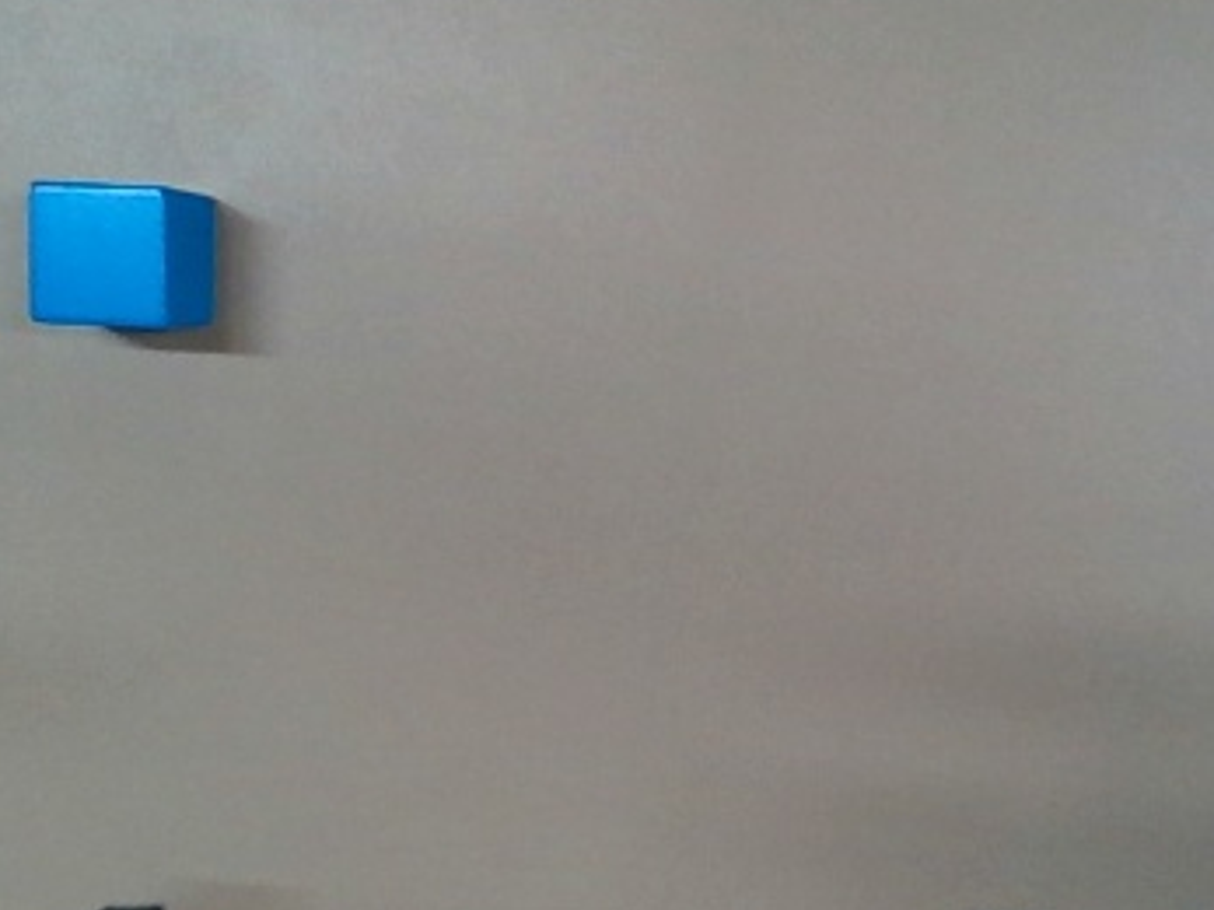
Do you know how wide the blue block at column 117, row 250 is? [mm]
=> About 64 millimetres.
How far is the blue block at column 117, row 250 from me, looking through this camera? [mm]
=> Looks like 480 millimetres.
